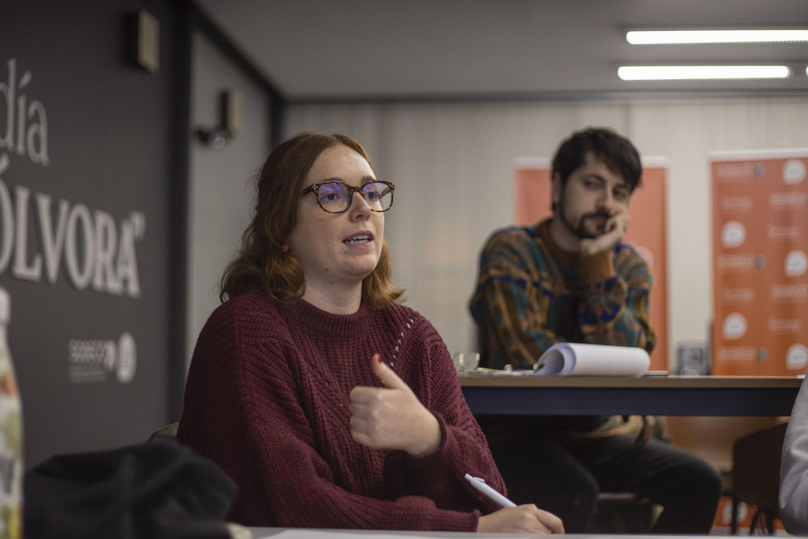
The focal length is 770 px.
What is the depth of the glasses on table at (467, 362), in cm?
212.1
